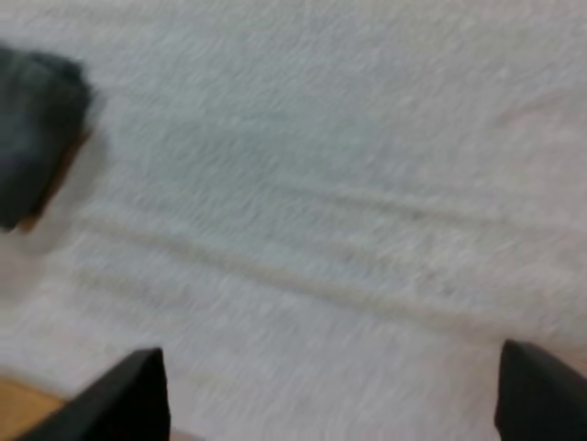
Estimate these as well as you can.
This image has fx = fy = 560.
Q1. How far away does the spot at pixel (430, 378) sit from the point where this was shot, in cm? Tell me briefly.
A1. The depth is 36.4 centimeters.

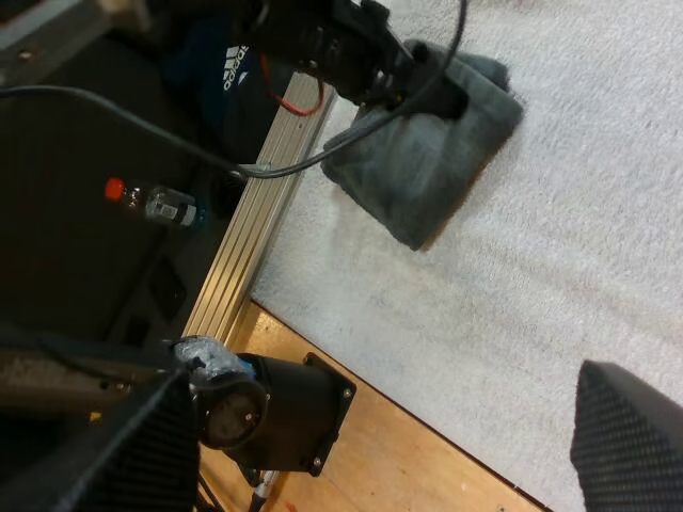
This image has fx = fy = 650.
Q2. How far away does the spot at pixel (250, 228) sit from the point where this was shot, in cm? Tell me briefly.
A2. The depth is 78.4 centimeters.

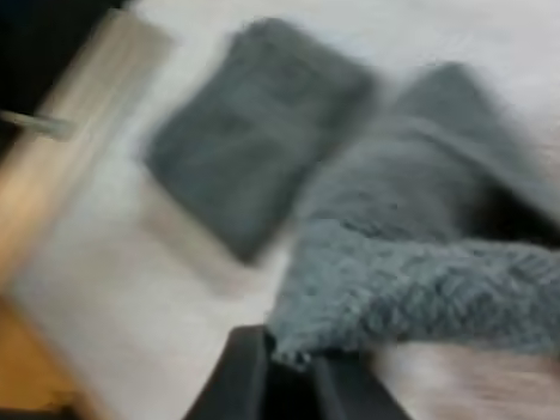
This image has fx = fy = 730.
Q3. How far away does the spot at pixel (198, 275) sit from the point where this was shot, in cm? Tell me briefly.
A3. The depth is 51.8 centimeters.

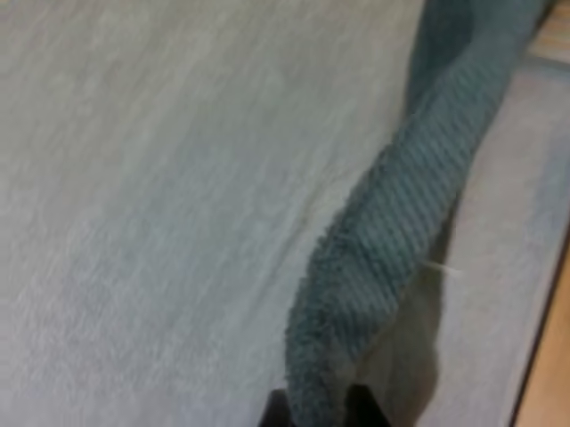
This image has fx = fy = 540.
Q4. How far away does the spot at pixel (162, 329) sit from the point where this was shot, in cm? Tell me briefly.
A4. The depth is 39.8 centimeters.

